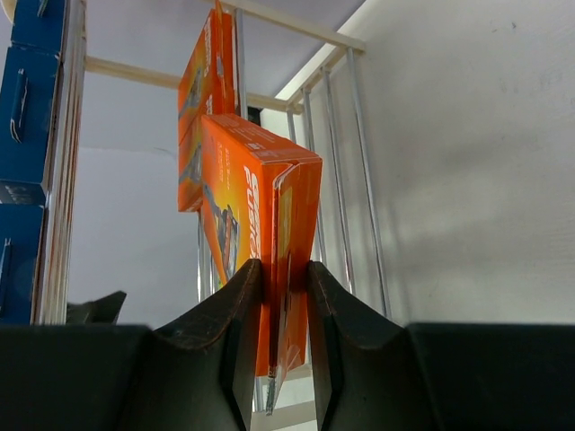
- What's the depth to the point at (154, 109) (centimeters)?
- Roughly 79.4 centimeters.
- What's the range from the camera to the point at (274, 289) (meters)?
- Roughly 0.126 meters.
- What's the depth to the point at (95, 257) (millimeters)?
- Roughly 896 millimeters.
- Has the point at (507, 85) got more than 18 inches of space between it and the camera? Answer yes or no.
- No.
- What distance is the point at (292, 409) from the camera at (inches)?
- Roughly 12.4 inches.
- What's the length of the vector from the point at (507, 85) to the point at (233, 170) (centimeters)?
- Roughly 28.4 centimeters.
